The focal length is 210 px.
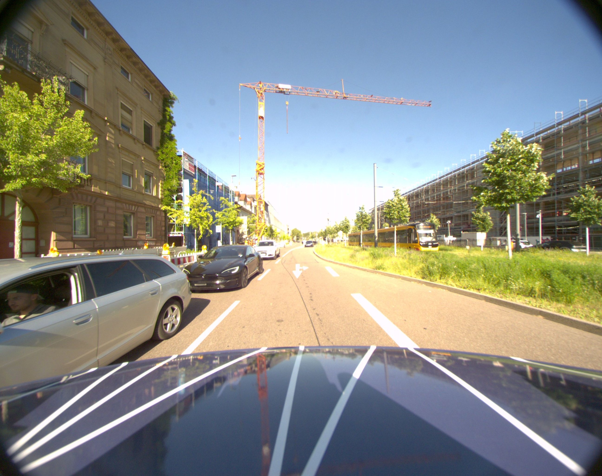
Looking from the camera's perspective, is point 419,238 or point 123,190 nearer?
point 123,190

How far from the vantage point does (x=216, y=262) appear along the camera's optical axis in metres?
7.44

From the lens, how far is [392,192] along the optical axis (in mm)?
17799

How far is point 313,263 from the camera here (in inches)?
561

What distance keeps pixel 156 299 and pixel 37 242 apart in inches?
505

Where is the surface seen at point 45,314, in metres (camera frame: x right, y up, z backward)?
(-2.86, -0.82, -2.36)

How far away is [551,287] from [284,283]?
709 cm

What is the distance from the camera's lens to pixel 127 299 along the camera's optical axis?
2833 millimetres

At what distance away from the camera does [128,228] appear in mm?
15633

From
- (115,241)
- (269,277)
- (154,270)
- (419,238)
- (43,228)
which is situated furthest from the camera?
(419,238)

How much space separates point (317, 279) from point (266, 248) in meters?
9.11

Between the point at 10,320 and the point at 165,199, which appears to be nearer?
the point at 10,320

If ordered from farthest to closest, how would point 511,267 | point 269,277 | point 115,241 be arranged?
point 115,241 > point 269,277 > point 511,267

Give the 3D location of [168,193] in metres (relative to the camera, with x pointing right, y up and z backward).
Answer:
(-11.83, 4.16, -18.71)

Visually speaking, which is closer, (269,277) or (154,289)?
(154,289)

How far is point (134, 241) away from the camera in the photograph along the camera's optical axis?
15499 millimetres

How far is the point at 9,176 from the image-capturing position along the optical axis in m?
5.73

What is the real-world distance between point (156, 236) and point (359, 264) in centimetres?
1677

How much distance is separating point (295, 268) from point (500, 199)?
31.7 ft

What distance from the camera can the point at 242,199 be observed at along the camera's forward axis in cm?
4809

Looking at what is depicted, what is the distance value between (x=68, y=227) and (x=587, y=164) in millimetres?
58048

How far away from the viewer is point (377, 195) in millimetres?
22714

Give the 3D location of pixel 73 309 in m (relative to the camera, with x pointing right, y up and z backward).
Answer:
(-2.40, -0.73, -2.23)
